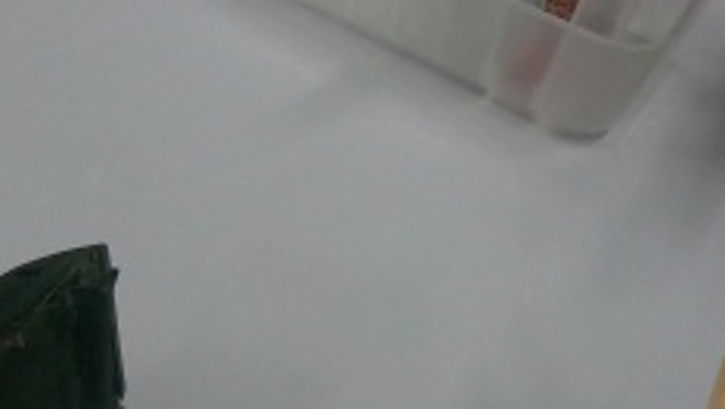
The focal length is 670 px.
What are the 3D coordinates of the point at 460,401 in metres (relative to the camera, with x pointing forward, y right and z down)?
(0.194, 0.029, 0.058)

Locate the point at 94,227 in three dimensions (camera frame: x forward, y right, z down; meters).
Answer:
(0.223, -0.088, 0.008)

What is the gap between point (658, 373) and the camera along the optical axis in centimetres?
21.2

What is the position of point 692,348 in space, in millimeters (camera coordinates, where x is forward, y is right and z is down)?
(222, 112, 49)

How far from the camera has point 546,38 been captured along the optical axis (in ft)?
0.888

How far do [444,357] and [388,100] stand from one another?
0.436ft

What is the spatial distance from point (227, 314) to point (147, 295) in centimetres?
2.5

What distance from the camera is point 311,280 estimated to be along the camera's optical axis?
220 mm

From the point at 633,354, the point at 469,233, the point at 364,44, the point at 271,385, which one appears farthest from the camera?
the point at 364,44

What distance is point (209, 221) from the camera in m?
0.232

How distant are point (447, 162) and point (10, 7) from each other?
0.208m

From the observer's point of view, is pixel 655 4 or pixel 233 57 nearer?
pixel 233 57

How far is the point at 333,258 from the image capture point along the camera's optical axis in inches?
8.98

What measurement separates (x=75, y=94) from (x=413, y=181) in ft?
0.453

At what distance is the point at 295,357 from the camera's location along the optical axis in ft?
0.648

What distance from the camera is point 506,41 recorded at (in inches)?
11.13

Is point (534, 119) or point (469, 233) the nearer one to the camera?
point (469, 233)

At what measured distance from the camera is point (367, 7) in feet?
1.044

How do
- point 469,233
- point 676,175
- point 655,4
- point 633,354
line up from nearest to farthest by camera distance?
1. point 633,354
2. point 469,233
3. point 676,175
4. point 655,4

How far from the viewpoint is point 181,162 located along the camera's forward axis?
252mm

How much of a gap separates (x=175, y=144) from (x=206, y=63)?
57 mm

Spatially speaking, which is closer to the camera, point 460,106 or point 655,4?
point 460,106

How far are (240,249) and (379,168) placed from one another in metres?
0.069
